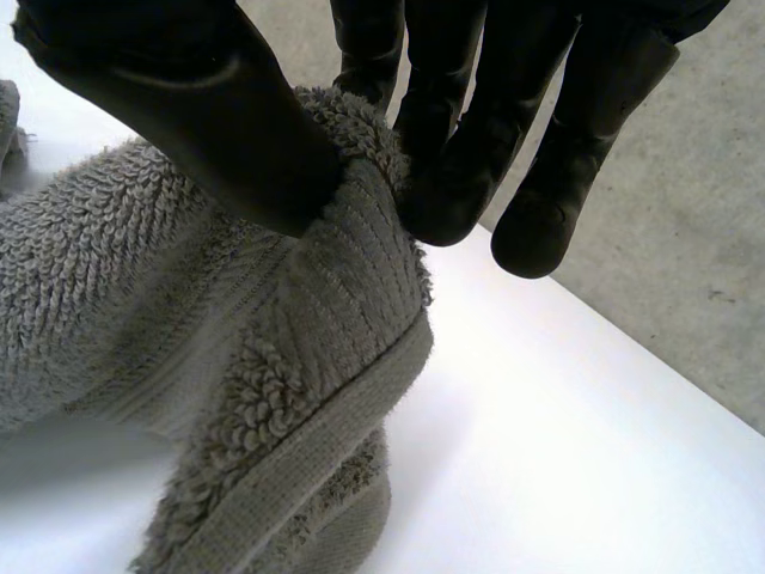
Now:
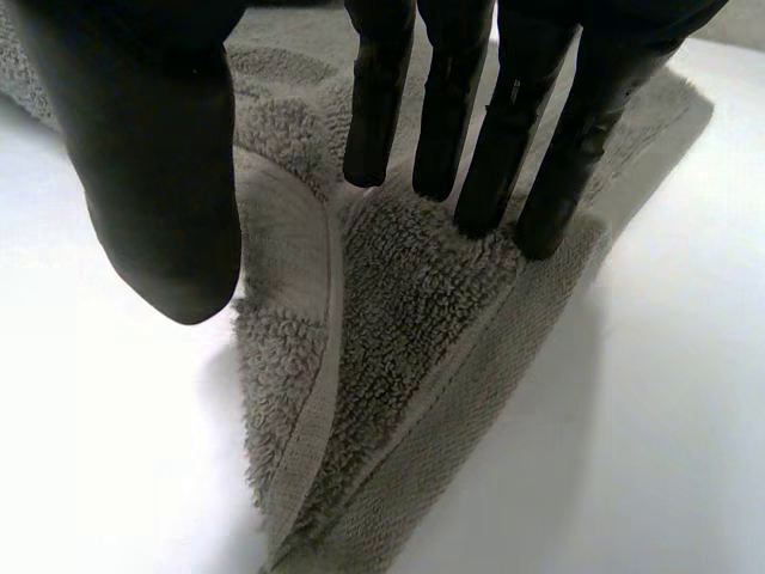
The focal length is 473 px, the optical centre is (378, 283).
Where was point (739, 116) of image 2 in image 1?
[574, 412]
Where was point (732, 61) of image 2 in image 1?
[601, 341]
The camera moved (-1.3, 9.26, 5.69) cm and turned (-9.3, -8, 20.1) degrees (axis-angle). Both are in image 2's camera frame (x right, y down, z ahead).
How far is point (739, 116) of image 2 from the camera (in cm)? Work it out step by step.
Same point in image 1: (574, 412)
Lens distortion: small
With the camera's turn undone = (574, 412) rotated by (9.3, 8, -20.1) degrees = (672, 250)
Shift in y = 250 - 116 = 134 px
Pixels from centre = 250 - 283 = -33 px
Depth = (focal length · move down - pixels from centre · move ahead) / shift = (473 · 9.26 - (-33) · 5.69) / 134 = (4379.98 - (-187.77)) / 134 = 4567.75 / 134 = 34.1 cm
